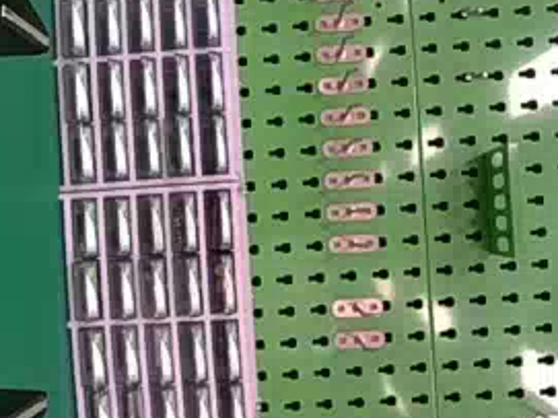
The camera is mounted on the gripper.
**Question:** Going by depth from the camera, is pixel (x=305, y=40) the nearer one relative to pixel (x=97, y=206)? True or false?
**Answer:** False

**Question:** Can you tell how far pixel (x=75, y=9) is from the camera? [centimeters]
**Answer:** 55.1 centimetres

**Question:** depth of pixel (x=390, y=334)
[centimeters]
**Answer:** 69.7 centimetres

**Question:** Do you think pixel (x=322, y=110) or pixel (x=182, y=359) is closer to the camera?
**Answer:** Pixel (x=182, y=359)

